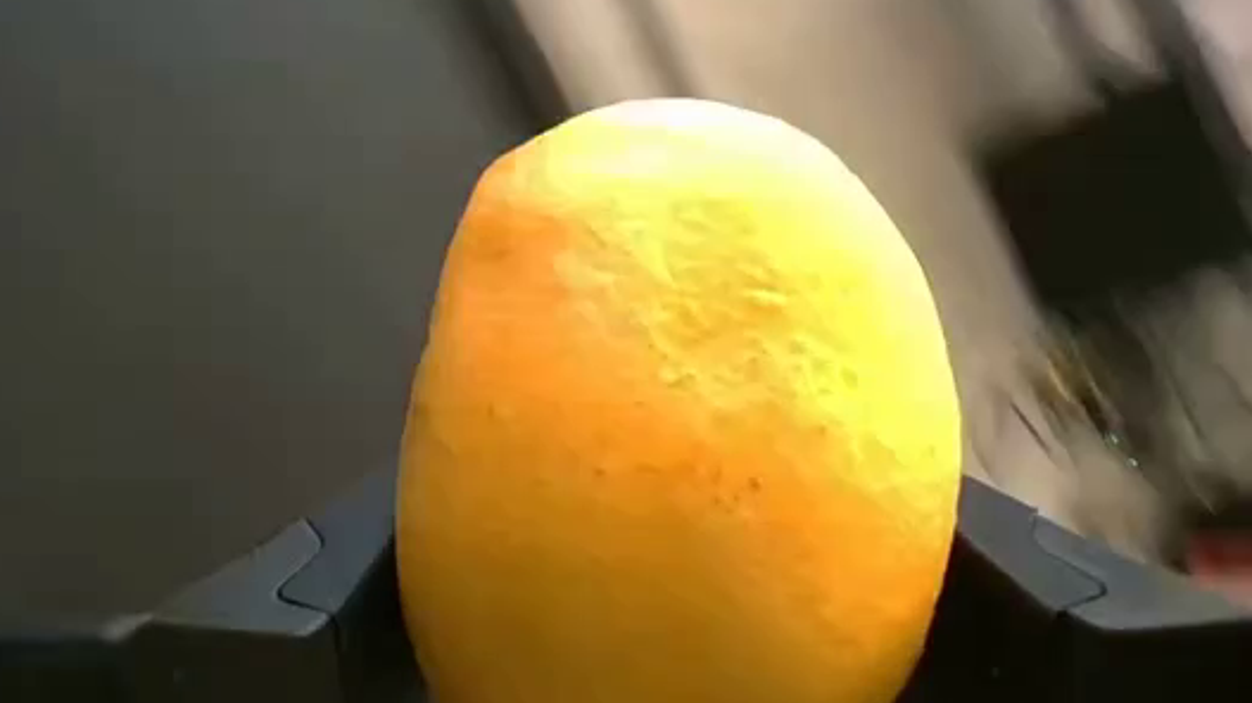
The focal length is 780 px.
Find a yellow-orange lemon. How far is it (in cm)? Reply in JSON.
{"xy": [678, 431], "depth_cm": 6.0}
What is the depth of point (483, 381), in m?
0.07
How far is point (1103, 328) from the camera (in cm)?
254.5
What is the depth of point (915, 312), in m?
0.07
